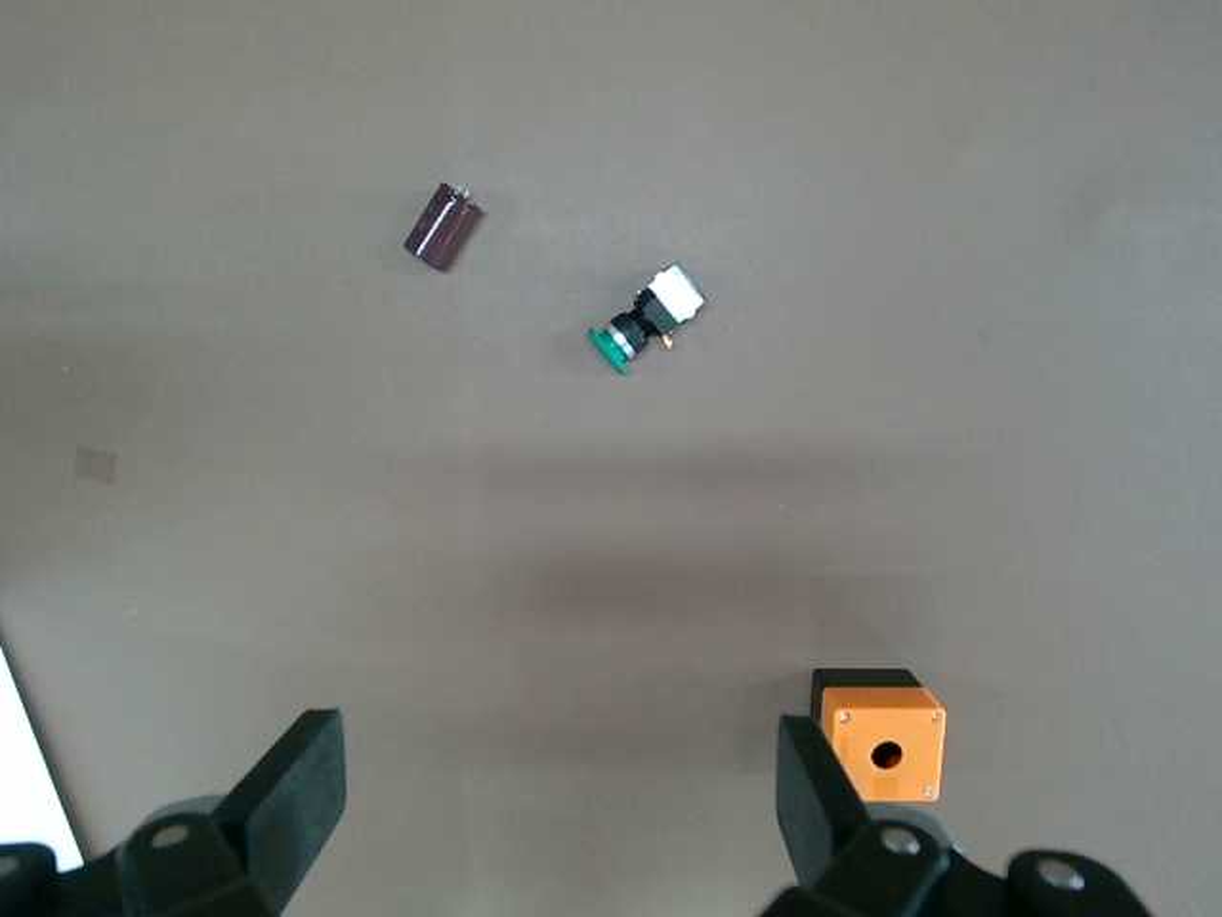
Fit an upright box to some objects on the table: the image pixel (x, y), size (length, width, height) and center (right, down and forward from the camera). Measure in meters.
dark brown cylindrical capacitor: [449, 216]; [0.054, 0.031, 0.023]; [-0.111, -0.157, 0.502] m

